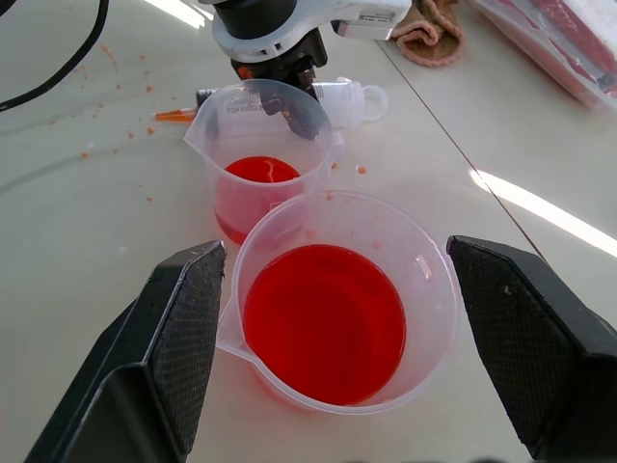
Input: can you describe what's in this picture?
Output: two translucent plastic beakers with red liquid sit on a pale, splattered table between black gripper fingers, with part of another robot arm, a crumpled cloth and a clear plastic container near the top.
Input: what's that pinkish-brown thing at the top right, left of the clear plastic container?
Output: a crumpled cloth
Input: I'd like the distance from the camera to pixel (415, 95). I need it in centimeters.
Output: 37.2 centimeters
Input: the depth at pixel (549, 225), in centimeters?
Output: 32.3 centimeters
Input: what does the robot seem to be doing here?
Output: handling or pouring liquid between beakers
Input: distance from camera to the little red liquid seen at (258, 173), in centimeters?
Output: 26.0 centimeters
